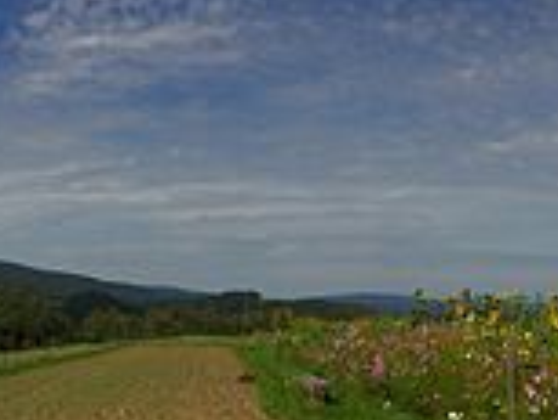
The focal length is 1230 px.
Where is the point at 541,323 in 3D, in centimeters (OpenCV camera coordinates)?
(481, 207, 2208)

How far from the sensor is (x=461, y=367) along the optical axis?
25364mm

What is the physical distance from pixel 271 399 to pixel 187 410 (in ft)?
7.59

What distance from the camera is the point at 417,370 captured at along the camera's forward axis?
27.7m

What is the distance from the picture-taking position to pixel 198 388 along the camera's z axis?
3882 centimetres

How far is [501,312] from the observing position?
22.9 meters

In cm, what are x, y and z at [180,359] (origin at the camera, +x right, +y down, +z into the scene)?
(-470, 740, 6122)

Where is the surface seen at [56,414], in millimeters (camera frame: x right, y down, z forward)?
(-5800, 5431, 33158)

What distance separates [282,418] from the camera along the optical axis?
91.9 feet

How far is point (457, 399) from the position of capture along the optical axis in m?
24.3

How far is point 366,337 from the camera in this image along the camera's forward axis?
35.7 m

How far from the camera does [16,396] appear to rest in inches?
1709

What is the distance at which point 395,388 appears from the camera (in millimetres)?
28153
